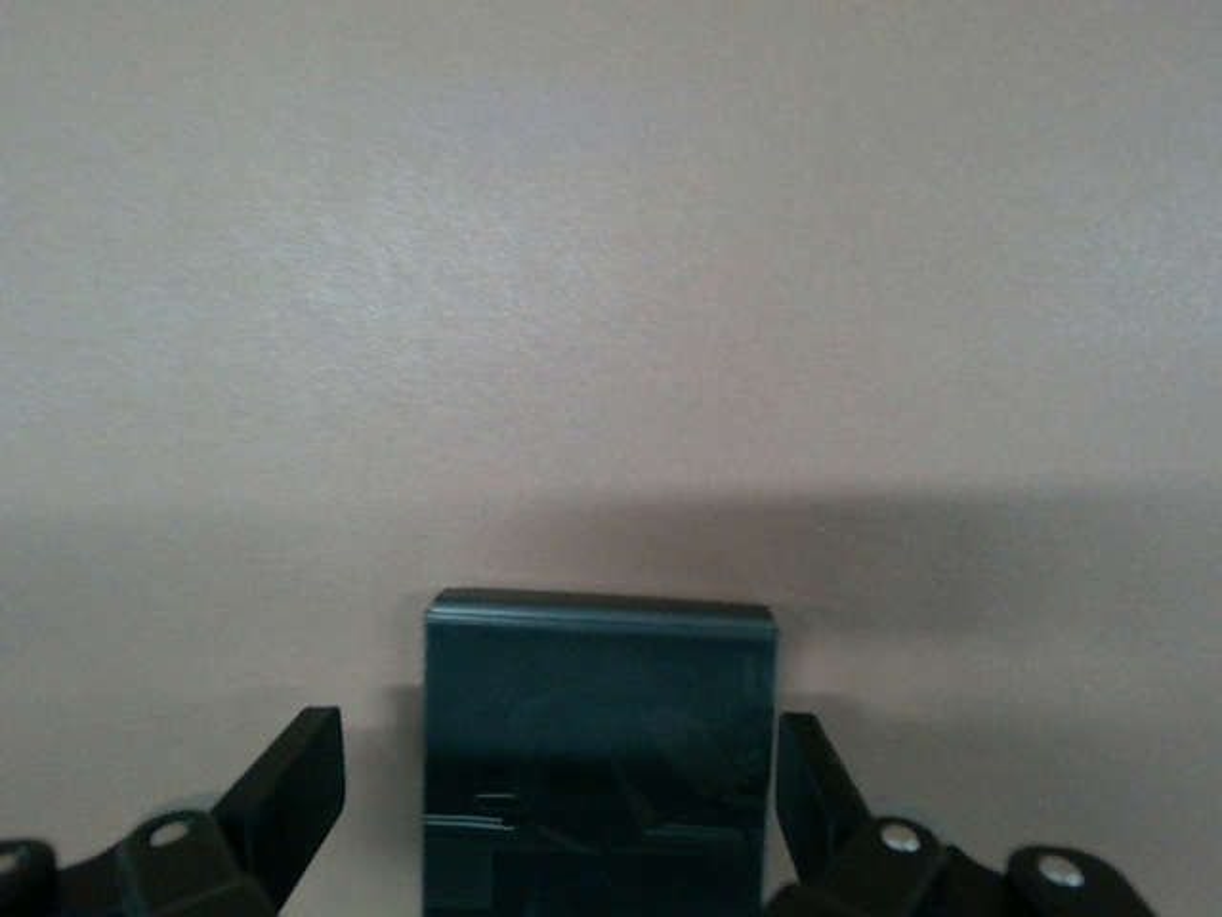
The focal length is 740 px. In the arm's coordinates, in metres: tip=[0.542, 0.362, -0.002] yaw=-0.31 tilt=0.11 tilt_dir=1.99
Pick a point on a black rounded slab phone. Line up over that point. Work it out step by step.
Black rounded slab phone: at (600, 746)
Going straight down, the gripper lands at: (567, 730)
Offset right in the image ≈ 0.008 m
Offset up in the image ≈ 0.001 m
Image right, in the arm's axes = (cos(yaw), sin(yaw)) = (cos(-0.31), sin(-0.31)) = (0.952, -0.305)
Image up, in the arm's axes = (-sin(yaw), cos(yaw)) = (0.305, 0.952)
Move = offset right × image right + offset up × image up = 0.008 × (0.952, -0.305) + 0.001 × (0.305, 0.952) = (0.008, -0.001) m
Target = tip + move = (0.542, 0.362) + (0.008, -0.001) = (0.550, 0.361) m
Length of the move = √(0.008² + (-0.001)²) = 0.008 m
Lined up already (within 0.02 m)? 0.008 < 0.02, so yes
